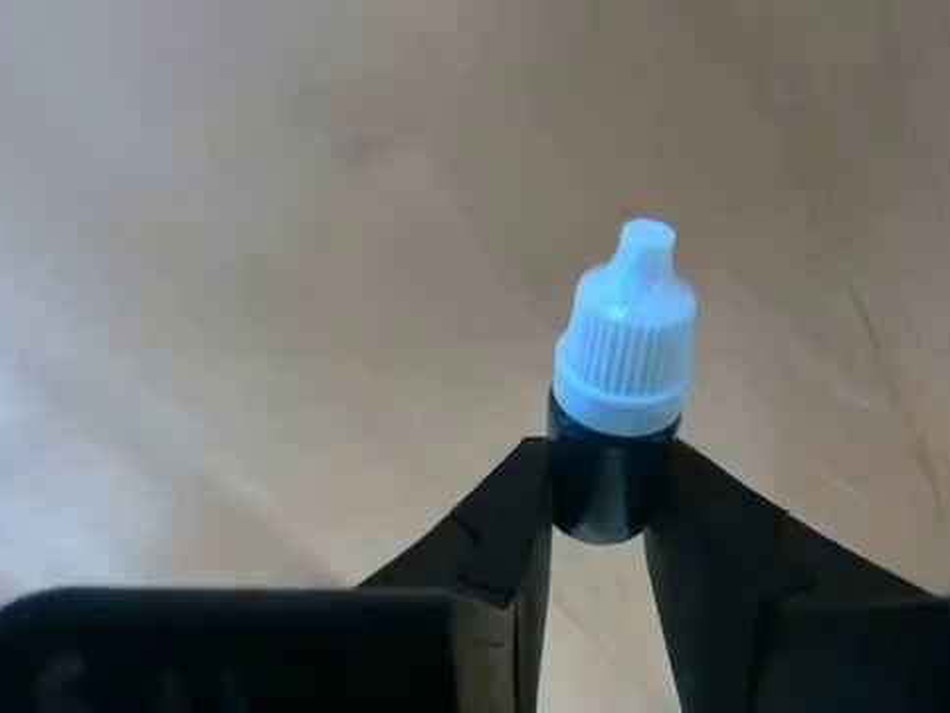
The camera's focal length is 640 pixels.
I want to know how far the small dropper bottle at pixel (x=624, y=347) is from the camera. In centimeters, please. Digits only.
8
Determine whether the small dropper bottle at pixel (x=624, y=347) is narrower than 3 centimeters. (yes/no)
yes
